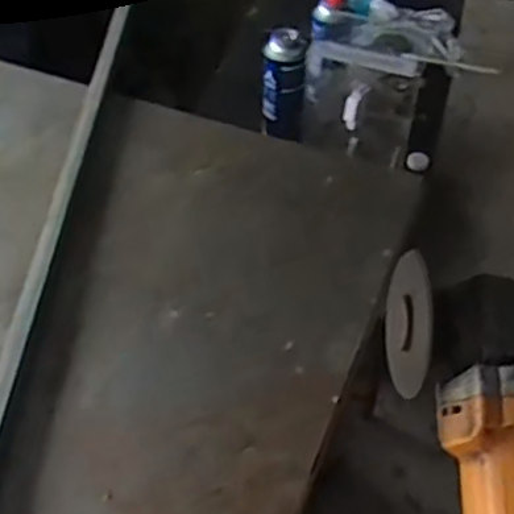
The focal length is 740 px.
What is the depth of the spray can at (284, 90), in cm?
115.2
